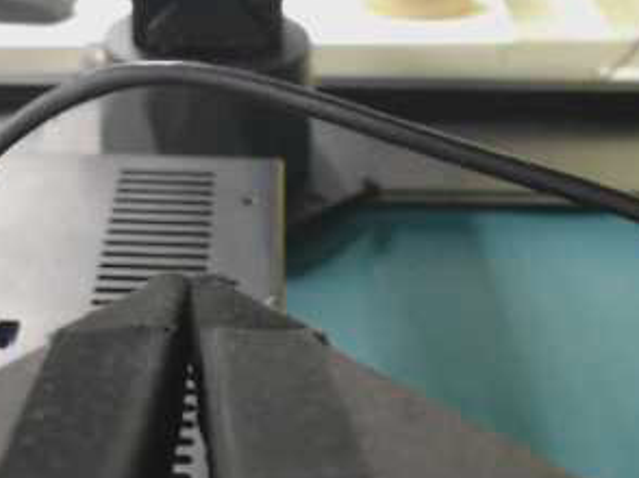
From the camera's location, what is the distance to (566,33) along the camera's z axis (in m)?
1.051

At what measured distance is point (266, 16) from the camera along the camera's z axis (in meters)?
0.645

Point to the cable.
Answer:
(566, 185)

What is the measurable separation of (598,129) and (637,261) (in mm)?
152

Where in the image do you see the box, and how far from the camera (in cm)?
(88, 240), 37.8 cm

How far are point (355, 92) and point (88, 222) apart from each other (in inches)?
19.66

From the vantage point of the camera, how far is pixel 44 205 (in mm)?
393

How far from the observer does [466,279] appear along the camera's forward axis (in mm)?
709

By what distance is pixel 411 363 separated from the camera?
63.7 centimetres

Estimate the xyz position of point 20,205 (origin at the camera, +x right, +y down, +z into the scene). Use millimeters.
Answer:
(-84, -10, 392)

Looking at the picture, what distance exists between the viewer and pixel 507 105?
34.88 inches

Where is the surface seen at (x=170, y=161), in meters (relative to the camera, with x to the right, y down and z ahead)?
(-0.045, -0.023, 0.423)

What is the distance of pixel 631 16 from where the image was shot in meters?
1.107

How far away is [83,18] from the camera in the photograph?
1.038 m
